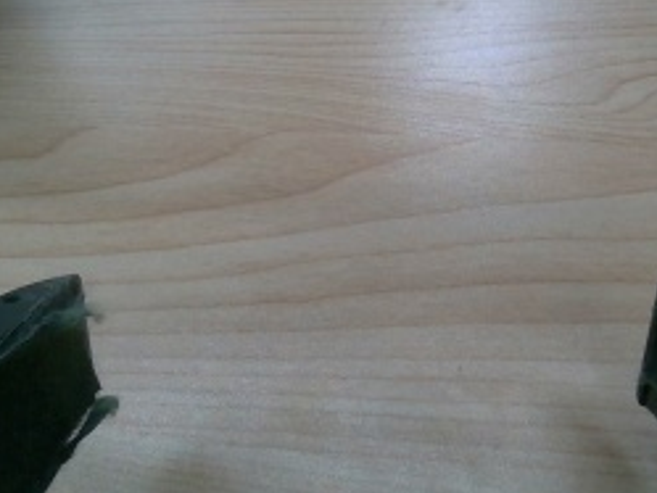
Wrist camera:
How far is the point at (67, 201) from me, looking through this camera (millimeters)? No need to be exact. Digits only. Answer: 149
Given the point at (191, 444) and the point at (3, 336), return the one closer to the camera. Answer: point at (3, 336)
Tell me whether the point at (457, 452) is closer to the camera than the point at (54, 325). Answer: nope
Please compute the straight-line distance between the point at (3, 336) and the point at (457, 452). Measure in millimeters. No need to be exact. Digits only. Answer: 77
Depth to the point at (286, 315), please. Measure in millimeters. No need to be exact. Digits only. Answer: 124
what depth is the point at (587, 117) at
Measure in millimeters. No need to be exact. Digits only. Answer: 154
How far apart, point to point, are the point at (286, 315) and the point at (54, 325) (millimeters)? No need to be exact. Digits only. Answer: 56
